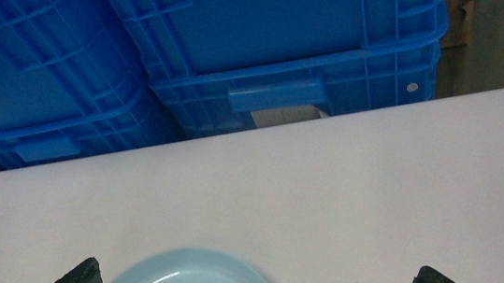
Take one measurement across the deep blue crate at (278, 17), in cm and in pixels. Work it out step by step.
Actual span ≈ 30.6 cm
Edges: (121, 17), (442, 17)
Apparent span = 442 − 121 = 321 px
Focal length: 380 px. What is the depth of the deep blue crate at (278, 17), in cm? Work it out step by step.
Depth = focal length × actual span / apparent span = 380 × 30.6 / 321 = 36.2 cm
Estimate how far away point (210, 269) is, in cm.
30.8
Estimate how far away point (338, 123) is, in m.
0.377
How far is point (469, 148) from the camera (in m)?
0.308
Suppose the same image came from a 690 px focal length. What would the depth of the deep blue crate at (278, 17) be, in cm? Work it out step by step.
Depth = focal length × actual span / apparent span = 690 × 30.6 / 321 = 65.8 cm
